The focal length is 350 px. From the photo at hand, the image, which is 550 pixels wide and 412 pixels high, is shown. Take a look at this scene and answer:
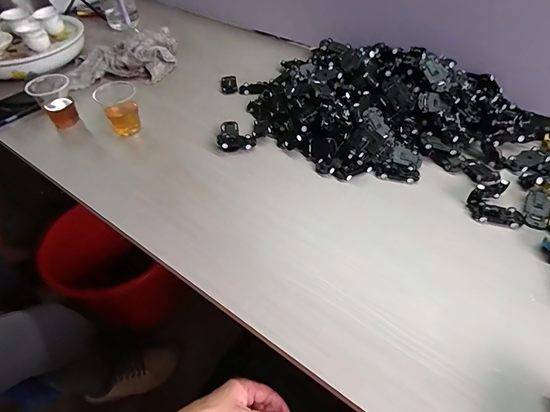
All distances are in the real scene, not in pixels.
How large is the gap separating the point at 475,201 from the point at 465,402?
25.9 cm

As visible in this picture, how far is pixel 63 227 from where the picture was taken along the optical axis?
3.026 feet

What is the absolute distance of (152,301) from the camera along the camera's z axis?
943 millimetres

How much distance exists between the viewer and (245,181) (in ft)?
1.834

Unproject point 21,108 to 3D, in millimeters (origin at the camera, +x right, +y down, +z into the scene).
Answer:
(-499, -191, 688)

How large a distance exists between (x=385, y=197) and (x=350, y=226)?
0.228 ft

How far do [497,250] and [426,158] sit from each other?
6.90 inches

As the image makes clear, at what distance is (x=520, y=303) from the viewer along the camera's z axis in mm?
406

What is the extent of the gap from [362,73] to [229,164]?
0.871 ft

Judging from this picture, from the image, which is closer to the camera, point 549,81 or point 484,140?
point 484,140

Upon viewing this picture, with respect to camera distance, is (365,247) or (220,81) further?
(220,81)

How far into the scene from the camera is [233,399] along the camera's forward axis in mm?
383

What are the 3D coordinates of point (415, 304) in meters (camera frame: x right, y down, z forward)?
(0.177, 0.124, 0.439)

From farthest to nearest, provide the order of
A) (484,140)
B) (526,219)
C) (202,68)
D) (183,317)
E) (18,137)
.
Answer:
(183,317) > (202,68) > (18,137) > (484,140) > (526,219)

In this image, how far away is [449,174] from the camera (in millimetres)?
535

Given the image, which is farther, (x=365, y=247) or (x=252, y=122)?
(x=252, y=122)

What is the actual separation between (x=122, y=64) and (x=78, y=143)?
0.222 meters

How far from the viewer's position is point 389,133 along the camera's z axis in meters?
0.547

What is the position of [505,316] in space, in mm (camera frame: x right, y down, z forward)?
(266, 127, 401)

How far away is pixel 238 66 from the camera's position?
74.0 cm

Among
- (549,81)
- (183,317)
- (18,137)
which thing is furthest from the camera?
(549,81)

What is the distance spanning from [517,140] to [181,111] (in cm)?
57.3

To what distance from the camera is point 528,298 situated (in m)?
0.407
